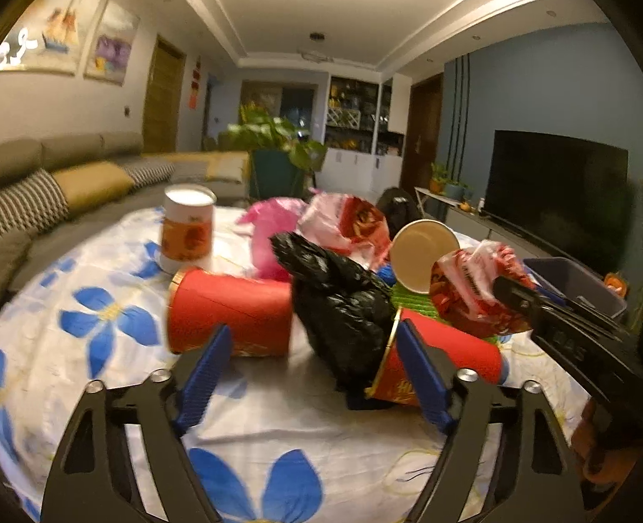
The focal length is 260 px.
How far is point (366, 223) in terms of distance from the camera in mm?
288

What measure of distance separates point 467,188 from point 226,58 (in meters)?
4.39

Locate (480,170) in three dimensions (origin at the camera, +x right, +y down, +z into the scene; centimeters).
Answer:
(175.4, -99.9, 227.5)

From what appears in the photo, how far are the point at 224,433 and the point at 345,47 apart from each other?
186.78 inches

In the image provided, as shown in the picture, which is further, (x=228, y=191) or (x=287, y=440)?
(x=228, y=191)

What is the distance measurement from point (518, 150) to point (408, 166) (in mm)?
2681

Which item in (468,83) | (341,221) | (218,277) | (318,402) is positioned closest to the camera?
(318,402)

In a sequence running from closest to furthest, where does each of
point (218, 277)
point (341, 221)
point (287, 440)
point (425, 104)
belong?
point (287, 440) < point (218, 277) < point (341, 221) < point (425, 104)

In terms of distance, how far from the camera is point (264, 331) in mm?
162

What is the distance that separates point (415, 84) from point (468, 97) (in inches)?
68.71

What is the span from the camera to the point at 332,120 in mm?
4511

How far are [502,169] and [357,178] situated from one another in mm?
3396

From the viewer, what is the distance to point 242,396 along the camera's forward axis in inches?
5.70

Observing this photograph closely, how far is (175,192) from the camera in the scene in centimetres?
22.7

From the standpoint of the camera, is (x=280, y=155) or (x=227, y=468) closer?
(x=227, y=468)

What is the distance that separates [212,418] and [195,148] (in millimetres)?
4572

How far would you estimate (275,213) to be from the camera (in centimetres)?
25.1

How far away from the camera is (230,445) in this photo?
11.3 cm

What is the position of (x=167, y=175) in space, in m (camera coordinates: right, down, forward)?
(-1.344, -0.752, 1.847)

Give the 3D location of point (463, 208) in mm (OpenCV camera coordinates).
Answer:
(1415, -519, 2213)

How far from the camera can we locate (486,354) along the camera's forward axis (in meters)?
0.14

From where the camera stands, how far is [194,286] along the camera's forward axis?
16.6cm

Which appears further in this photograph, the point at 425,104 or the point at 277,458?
the point at 425,104
